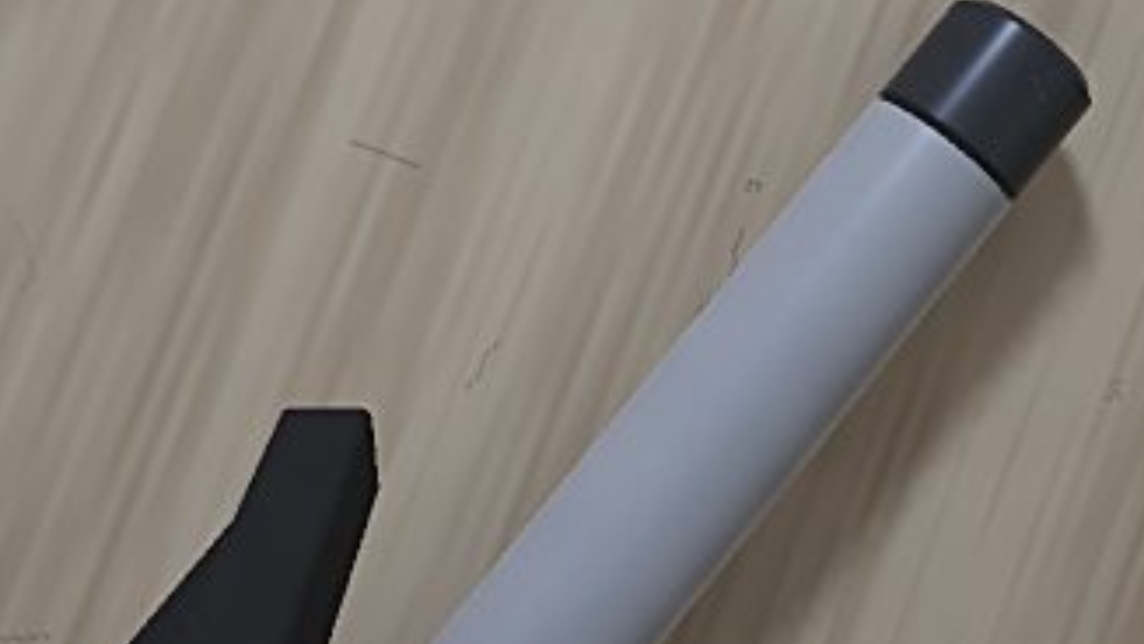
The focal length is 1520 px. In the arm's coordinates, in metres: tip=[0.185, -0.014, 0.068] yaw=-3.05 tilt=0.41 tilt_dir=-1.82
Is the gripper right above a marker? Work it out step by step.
Marker: pixel (652, 509)
Going straight down, the gripper lands at: (819, 391)
Offset right in the picture ≈ -0.014 m
Offset up in the picture ≈ -0.009 m
Picture right, in the arm's axes = (cos(yaw), sin(yaw)) = (cos(-3.05), sin(-3.05)) = (-0.996, -0.091)
Picture up, in the arm's axes = (-sin(yaw), cos(yaw)) = (0.091, -0.996)
Move = offset right * picture right + offset up * picture up = -0.014 * (-0.996, -0.091) + (-0.009) * (0.091, -0.996) = (0.013, 0.010) m
Target = tip + move = (0.185, -0.014) + (0.013, 0.010) = (0.198, -0.004) m
Distance to move = sqrt(0.013^2 + 0.010^2) = 0.016 m
Lined up (within 0.02 m)? 0.016 < 0.02, so yes
